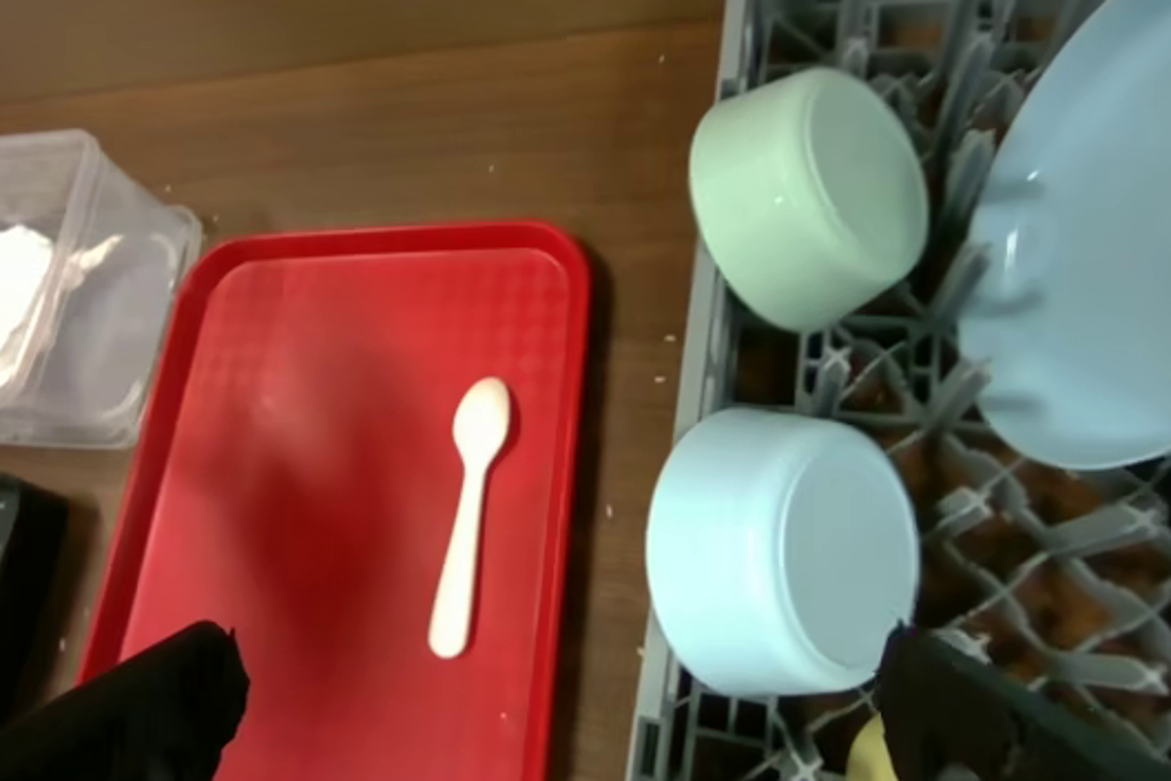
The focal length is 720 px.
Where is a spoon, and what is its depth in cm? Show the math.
Position in the image: (468, 521)
Edges: (447, 659), (488, 376)
Apparent size = sqrt((488 - 447)^2 + (659 - 376)^2) = 286 px
Physical size ≈ 15.8 cm
Depth = focal length * physical size / apparent size = 720 * 15.8 / 286 = 39.8 cm
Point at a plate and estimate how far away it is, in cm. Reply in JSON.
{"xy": [1138, 246], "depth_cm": 27.4}
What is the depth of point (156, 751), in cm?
7.7
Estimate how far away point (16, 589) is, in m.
0.454
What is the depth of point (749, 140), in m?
0.294
